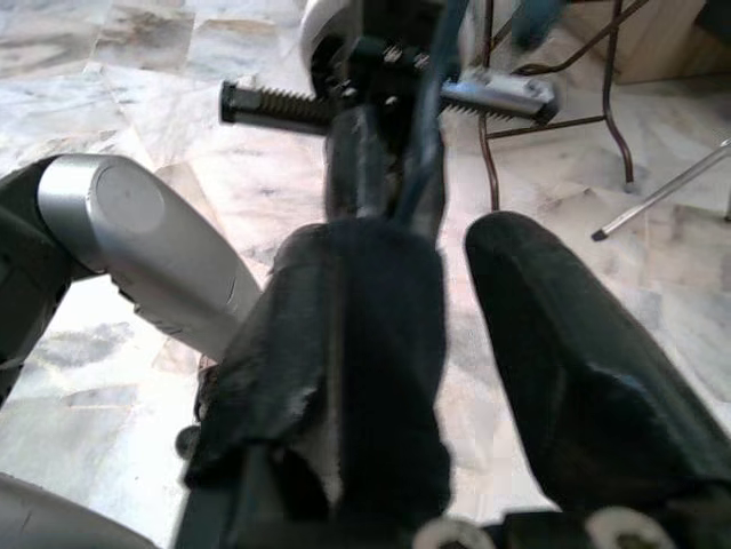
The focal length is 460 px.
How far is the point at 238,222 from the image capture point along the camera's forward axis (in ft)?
3.532

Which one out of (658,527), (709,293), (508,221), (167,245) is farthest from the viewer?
(709,293)

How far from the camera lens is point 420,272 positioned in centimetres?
10.0

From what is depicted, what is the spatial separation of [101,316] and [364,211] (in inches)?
39.17

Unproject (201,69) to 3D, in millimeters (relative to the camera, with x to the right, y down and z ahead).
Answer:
(-515, -633, 1428)

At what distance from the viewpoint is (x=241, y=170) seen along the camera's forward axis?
3.866ft

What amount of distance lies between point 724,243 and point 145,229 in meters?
1.339

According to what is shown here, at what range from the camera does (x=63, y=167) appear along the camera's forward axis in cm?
29.8

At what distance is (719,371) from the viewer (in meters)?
0.935

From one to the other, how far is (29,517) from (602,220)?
1241 mm

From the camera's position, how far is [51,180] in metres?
0.291

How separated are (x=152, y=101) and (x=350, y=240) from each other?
4.776 feet

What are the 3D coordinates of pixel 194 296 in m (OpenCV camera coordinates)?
(-0.135, 0.020, 0.361)

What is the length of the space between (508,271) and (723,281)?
1.282m

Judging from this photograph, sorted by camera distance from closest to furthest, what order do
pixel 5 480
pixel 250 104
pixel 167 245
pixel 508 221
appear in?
pixel 508 221 < pixel 250 104 < pixel 5 480 < pixel 167 245

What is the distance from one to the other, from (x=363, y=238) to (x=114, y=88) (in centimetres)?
154.9

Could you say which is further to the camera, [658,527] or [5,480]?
[5,480]

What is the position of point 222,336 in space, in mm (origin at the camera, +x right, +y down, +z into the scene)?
(-130, 60, 415)

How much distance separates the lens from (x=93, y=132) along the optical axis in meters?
1.230

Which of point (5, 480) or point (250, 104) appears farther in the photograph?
point (5, 480)

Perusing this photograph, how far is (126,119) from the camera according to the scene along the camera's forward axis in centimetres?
127.0

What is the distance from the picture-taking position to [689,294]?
1.041 metres
